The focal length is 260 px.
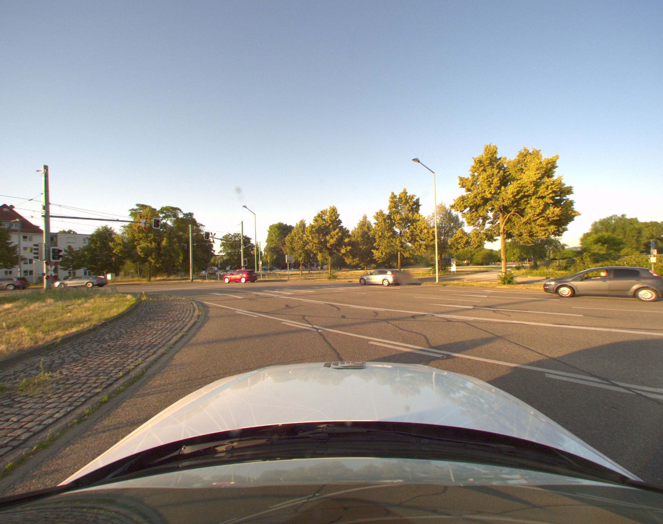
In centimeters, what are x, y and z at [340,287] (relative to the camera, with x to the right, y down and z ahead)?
(76, 201, 2094)

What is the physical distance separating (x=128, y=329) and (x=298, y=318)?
4171mm

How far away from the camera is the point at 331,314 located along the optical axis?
826cm

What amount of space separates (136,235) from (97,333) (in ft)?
134

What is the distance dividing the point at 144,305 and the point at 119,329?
5.51 m

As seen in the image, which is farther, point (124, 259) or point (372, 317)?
point (124, 259)

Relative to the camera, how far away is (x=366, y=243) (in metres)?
38.2

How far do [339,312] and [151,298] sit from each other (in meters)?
11.2

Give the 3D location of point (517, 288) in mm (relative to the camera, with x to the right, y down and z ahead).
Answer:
(11735, 1672, 15858)

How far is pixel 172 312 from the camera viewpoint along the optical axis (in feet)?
29.9

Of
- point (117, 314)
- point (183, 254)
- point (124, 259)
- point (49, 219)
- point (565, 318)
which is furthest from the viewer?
point (183, 254)

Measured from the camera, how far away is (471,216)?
1923 centimetres

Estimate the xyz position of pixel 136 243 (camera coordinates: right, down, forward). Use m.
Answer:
(-28.99, -2.79, 39.97)

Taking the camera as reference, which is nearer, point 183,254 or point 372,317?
point 372,317

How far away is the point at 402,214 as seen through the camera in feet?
85.6

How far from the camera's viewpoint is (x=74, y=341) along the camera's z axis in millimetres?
5499

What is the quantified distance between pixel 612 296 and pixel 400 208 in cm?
1768

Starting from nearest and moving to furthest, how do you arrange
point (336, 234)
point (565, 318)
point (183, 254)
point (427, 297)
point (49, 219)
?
point (565, 318)
point (427, 297)
point (49, 219)
point (336, 234)
point (183, 254)

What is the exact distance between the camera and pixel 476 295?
512 inches

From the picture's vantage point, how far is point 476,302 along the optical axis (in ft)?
35.2

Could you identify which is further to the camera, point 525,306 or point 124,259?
point 124,259

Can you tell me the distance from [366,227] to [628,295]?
30619 millimetres

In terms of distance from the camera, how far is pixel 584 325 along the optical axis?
6.28 metres
